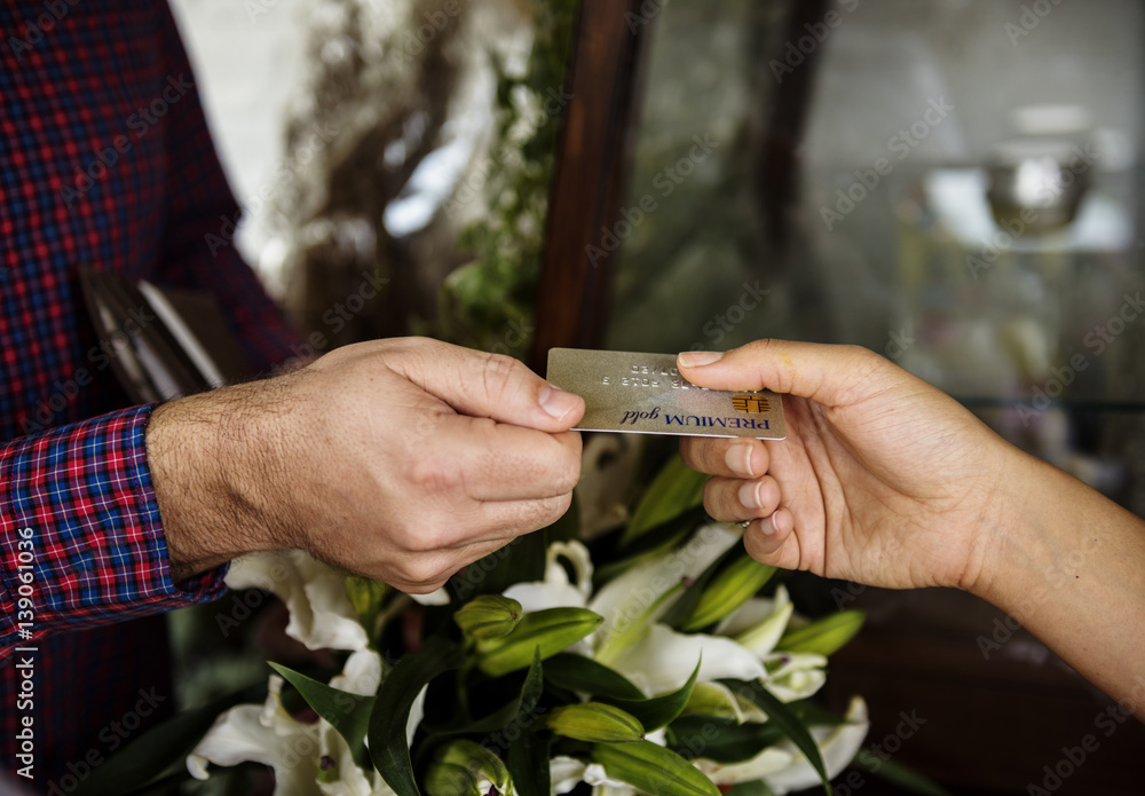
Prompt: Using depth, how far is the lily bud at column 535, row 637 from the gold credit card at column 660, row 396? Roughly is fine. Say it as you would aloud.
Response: four inches

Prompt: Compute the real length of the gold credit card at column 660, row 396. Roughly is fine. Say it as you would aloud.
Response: three inches

